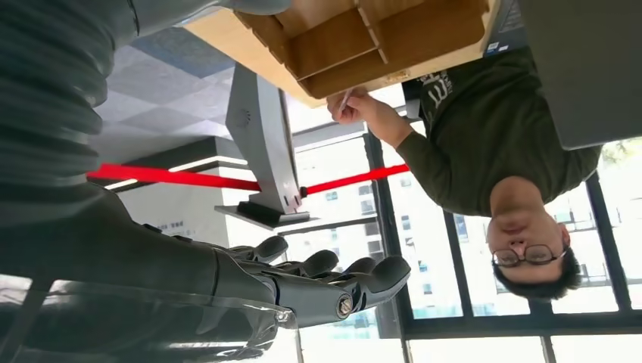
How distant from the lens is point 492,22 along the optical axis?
0.53 metres

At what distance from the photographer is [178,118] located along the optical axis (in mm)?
2723

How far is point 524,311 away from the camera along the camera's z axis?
3.17 m

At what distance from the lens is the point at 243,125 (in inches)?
57.73

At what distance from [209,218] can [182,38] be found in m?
2.03

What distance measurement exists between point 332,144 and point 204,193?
170.8 centimetres

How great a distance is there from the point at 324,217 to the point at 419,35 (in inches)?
151.22

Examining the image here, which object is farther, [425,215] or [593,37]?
[425,215]

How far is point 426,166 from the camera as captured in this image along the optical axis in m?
0.93

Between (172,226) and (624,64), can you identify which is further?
(172,226)

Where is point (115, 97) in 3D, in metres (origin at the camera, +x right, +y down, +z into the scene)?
(-1.379, -0.592, 2.173)

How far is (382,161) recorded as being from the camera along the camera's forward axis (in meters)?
3.98

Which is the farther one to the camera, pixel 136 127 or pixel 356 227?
pixel 356 227

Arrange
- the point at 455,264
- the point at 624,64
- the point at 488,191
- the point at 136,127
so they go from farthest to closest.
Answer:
the point at 455,264 > the point at 136,127 > the point at 488,191 > the point at 624,64

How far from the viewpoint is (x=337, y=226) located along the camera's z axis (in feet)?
13.26

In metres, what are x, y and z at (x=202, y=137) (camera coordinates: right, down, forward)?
(-1.221, -0.503, 3.371)

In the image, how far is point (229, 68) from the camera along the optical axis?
6.723ft

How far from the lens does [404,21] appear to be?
1.076 feet

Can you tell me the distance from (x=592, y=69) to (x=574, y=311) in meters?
3.61

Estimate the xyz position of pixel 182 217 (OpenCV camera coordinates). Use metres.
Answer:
(-1.470, 0.337, 3.455)

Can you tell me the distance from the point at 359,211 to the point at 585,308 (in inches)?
92.56

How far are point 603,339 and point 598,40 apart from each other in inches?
147.10

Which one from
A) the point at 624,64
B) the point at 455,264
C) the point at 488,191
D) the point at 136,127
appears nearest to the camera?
the point at 624,64
